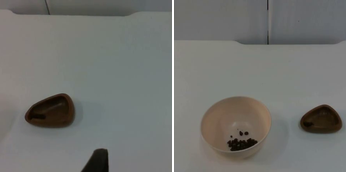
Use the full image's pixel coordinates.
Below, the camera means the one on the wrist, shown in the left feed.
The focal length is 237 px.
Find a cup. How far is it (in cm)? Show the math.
Position in the image: (51, 111)
Edges: (27, 121), (74, 106)
Size in the image = √((74 - 27)² + (121 - 106)²) = 49 px
Physical size ≈ 9.2 cm
Distance = focal length × physical size / size in the image = 237 × 9.2 / 49 = 44.5 cm
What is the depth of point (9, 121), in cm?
48.0
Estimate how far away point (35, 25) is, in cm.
70.3
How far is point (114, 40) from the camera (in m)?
0.641
